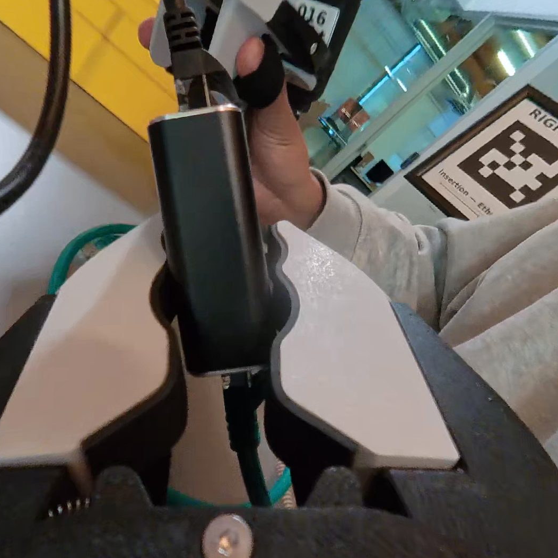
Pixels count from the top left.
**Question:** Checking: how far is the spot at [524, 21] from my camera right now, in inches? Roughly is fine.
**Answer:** Estimated at 130 in.

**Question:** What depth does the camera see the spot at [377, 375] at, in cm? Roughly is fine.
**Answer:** 8 cm.

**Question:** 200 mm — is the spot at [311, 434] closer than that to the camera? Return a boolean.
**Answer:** true

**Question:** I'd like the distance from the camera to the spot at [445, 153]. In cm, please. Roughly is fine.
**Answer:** Somewhere near 91 cm.

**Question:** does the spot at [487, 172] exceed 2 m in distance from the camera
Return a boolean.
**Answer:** false

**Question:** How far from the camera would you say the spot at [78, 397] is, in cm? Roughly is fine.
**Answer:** 7 cm, roughly.

